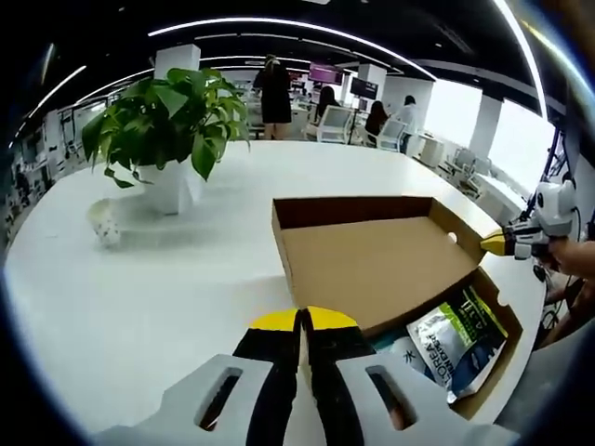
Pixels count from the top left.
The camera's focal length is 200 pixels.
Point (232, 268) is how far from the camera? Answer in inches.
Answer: 11.2 in.
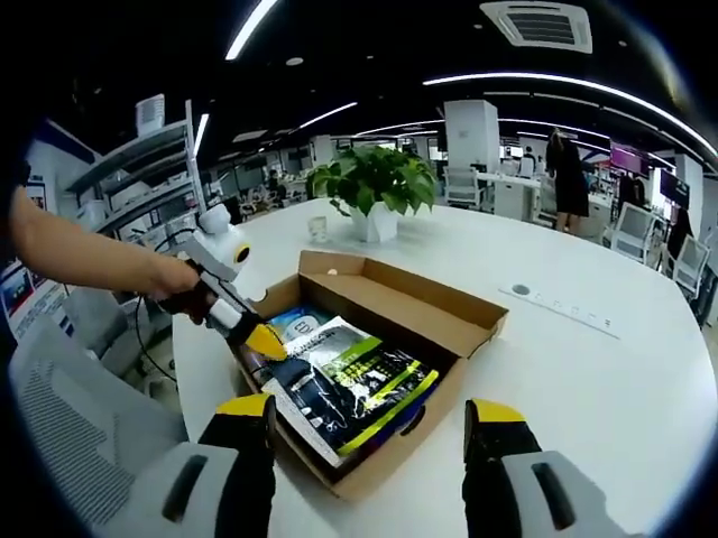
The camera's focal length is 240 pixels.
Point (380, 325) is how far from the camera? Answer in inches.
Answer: 10.5 in.
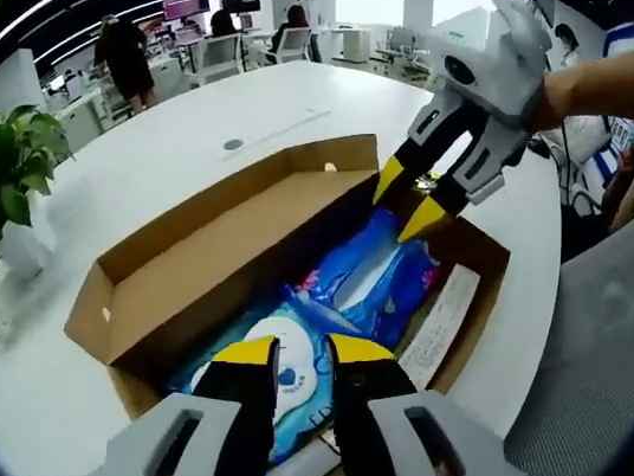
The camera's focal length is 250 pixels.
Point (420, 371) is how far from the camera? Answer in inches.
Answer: 5.6 in.
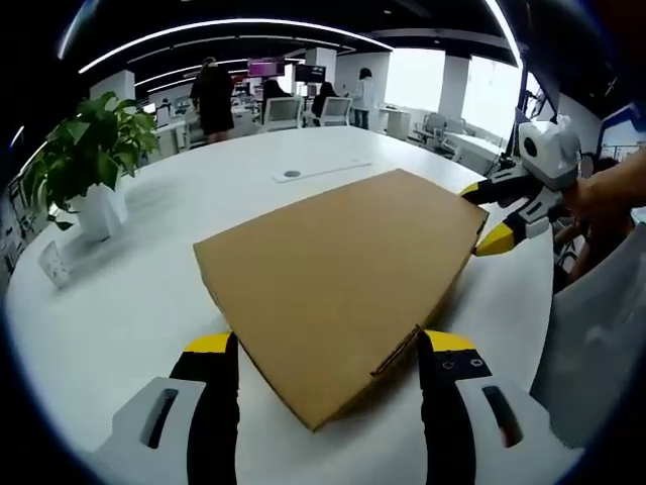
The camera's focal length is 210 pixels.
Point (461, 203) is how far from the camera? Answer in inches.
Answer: 9.2 in.
